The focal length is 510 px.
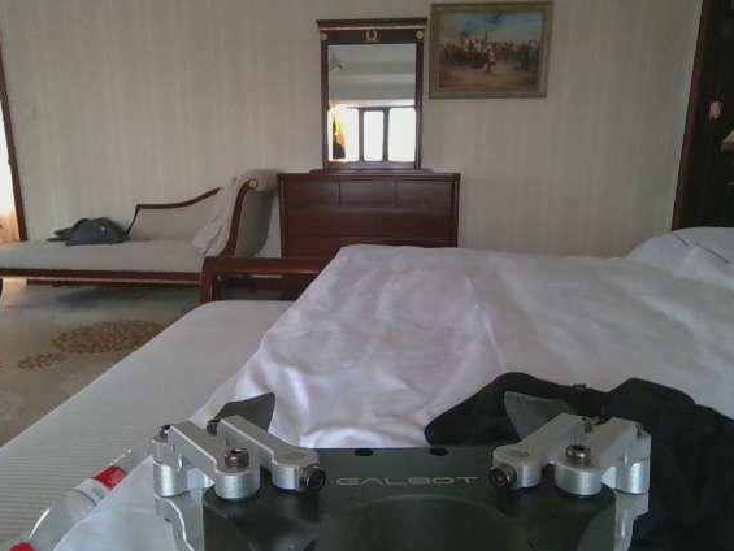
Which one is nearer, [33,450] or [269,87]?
[33,450]

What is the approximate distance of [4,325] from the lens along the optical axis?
2924 mm

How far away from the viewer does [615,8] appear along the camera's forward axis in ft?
10.988

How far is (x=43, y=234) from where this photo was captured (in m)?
3.885

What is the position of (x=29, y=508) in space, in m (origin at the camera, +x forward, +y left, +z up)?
(0.704, 0.475, -0.328)

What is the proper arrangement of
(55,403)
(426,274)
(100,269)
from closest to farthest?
1. (426,274)
2. (55,403)
3. (100,269)

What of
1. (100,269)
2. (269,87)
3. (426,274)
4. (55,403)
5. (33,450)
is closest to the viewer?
(33,450)

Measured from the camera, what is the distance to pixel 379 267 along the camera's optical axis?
4.953 feet

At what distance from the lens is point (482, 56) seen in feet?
11.324

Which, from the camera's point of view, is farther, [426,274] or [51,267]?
[51,267]

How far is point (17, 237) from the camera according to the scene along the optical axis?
14.143 ft

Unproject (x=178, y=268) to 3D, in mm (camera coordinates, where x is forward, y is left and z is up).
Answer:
(3118, 1151, 43)

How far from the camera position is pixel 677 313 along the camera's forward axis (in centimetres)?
101.6

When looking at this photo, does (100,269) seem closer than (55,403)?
No

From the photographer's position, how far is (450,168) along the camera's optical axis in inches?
142.27

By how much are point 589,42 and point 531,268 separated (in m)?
2.660

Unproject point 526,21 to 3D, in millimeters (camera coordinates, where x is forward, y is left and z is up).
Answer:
(3393, -1052, 1673)

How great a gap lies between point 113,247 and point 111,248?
0.108ft

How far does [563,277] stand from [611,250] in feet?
8.545

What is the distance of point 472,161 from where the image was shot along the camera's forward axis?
3.597 m

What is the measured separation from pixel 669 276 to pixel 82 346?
2.617m

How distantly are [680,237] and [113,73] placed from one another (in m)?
3.676

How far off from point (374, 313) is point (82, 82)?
11.920 ft
